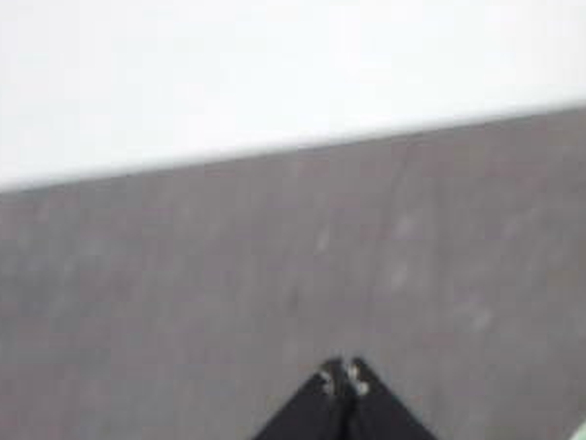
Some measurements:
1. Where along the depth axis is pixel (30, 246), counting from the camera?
Pixel (30, 246) sits about 0.742 m away.
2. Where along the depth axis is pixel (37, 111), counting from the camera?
Pixel (37, 111) sits about 0.808 m away.
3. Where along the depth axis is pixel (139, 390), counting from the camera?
Pixel (139, 390) sits about 0.546 m away.
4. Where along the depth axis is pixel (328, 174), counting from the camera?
Pixel (328, 174) sits about 0.785 m away.
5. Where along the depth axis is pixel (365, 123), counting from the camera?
Pixel (365, 123) sits about 0.835 m away.
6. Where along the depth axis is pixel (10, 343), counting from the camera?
Pixel (10, 343) sits about 0.612 m away.
